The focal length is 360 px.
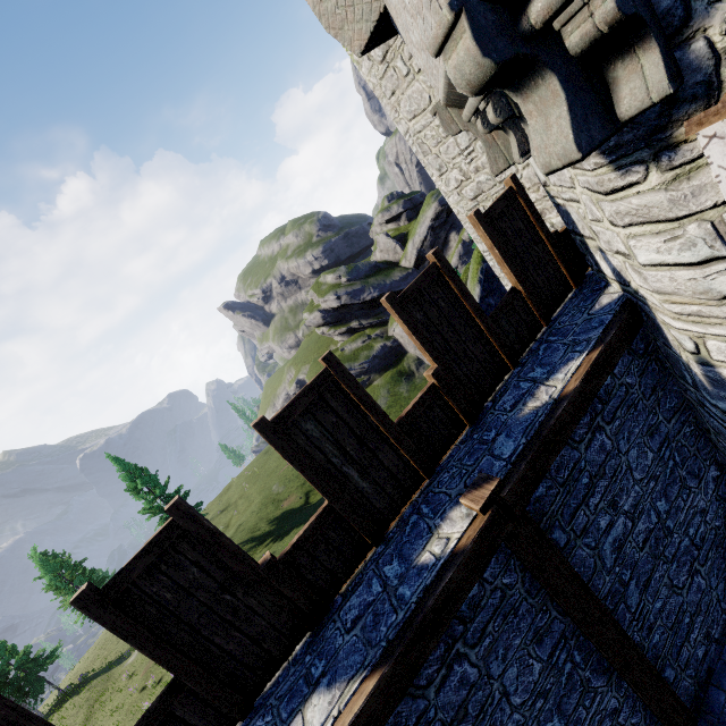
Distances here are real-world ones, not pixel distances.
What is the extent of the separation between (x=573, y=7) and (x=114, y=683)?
44694 millimetres

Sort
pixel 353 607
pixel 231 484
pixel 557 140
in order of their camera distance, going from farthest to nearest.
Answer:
pixel 231 484 → pixel 353 607 → pixel 557 140

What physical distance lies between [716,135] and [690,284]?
4.73ft

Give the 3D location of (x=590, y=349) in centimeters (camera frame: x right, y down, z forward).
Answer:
(279, -16, 446)

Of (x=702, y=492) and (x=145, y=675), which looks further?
(x=145, y=675)

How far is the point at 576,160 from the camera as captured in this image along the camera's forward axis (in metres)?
2.76

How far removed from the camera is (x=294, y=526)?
3500 centimetres

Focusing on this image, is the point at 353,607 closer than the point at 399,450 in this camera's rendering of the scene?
Yes

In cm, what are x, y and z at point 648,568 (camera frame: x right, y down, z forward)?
(375, 271, 477)

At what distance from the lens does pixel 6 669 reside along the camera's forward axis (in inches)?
1356

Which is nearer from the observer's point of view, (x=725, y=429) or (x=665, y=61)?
(x=665, y=61)

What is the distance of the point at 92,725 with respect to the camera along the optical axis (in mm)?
27141

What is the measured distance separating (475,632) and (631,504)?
2708 mm

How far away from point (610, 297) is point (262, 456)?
59.5 m

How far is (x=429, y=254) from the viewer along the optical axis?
4719 millimetres

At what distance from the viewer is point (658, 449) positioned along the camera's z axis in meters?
4.96

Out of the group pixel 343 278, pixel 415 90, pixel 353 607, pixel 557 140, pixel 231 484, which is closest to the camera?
pixel 557 140

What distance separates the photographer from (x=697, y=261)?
10.1 ft

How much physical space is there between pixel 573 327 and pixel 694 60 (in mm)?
3178

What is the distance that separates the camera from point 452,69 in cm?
281

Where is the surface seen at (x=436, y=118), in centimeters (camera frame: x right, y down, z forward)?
(164, -549, 816)

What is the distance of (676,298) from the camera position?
11.6ft

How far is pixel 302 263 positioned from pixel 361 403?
7437 centimetres
